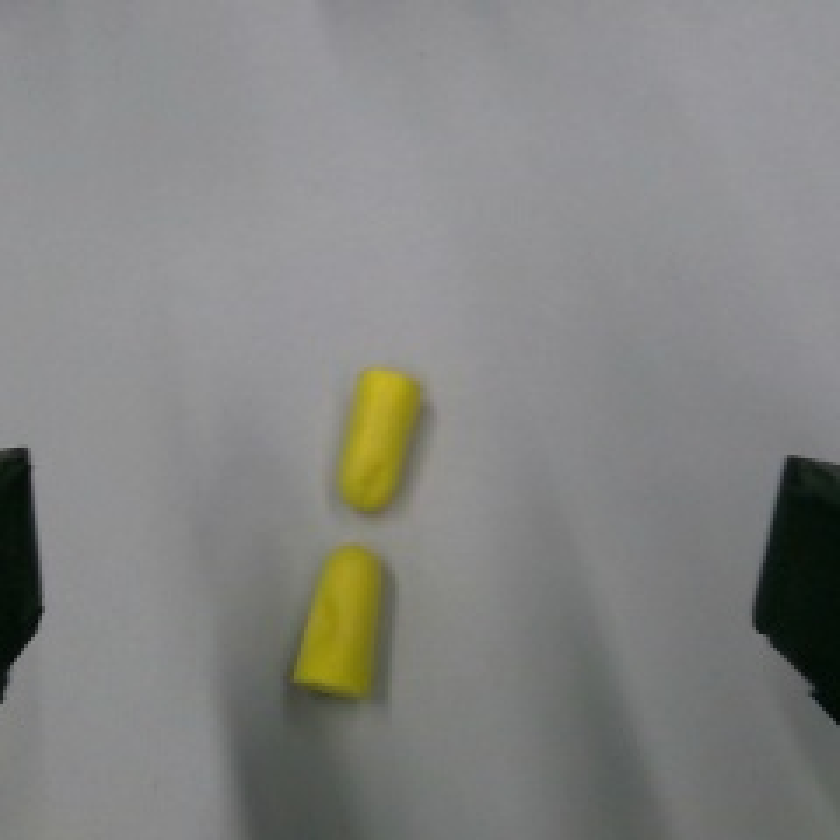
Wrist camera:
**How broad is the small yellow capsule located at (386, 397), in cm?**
1.1 centimeters

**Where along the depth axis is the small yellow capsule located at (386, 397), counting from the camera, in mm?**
137 millimeters

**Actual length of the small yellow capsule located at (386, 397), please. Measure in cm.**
2.5 centimeters

